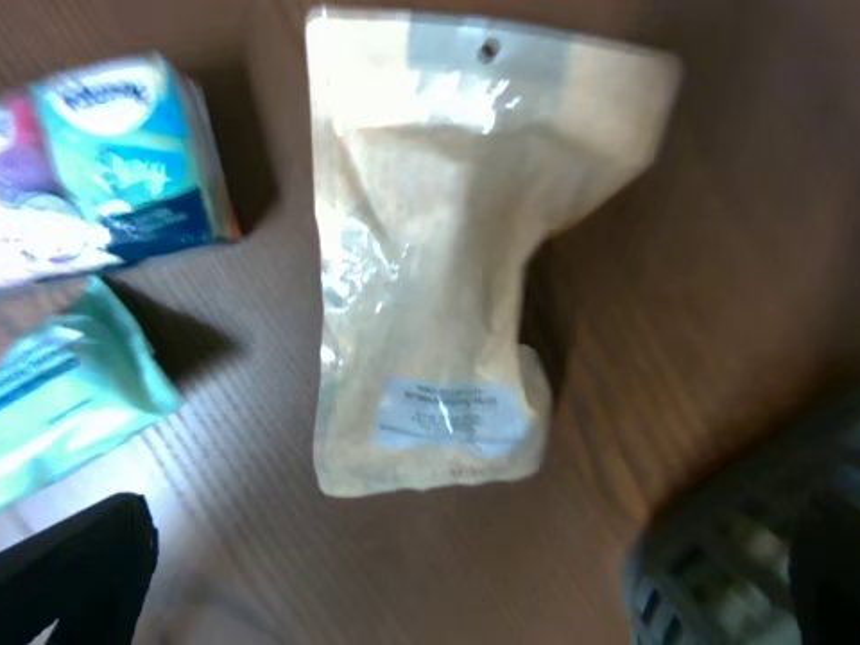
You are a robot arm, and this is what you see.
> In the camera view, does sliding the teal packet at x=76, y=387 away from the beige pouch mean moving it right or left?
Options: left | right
left
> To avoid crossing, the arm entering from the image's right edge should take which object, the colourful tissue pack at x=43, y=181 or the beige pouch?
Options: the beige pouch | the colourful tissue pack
the beige pouch
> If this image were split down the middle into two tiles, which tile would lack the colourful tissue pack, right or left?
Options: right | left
right
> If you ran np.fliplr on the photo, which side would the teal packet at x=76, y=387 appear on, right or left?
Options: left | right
right
